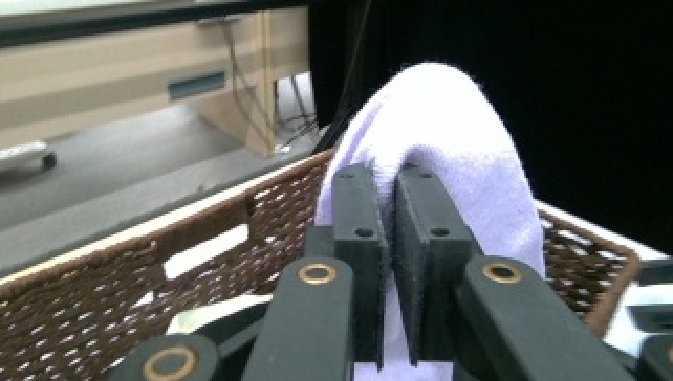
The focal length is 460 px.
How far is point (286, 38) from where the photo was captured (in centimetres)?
175.8

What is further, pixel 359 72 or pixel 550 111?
pixel 359 72

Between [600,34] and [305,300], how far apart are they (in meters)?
1.267

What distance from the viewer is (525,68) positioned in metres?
1.259

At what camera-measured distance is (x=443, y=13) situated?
1.415m

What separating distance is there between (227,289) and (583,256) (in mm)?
289

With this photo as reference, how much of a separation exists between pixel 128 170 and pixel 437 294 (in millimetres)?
1897

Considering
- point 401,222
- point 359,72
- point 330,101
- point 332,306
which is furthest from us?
point 330,101

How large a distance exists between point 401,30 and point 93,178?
4.164 feet

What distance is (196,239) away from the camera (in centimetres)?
35.9

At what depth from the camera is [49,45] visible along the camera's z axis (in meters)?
1.244

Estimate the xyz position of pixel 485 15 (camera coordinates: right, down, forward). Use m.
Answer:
(0.430, -0.507, 1.300)

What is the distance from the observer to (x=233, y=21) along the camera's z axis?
158.7 centimetres

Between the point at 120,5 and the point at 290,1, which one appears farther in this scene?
the point at 290,1

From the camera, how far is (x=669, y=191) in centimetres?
108.3

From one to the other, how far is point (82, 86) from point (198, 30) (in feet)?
1.341

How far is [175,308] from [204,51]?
1368 mm

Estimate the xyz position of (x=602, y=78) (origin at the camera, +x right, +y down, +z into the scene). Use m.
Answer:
(0.658, -0.278, 1.114)

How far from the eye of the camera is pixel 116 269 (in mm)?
322

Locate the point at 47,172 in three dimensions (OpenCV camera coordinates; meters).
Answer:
(-1.125, -0.069, 1.750)

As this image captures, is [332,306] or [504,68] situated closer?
[332,306]

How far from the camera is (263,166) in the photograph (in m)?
1.849

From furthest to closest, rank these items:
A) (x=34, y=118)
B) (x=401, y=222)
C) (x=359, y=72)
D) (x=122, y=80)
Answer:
(x=359, y=72) > (x=122, y=80) > (x=34, y=118) > (x=401, y=222)
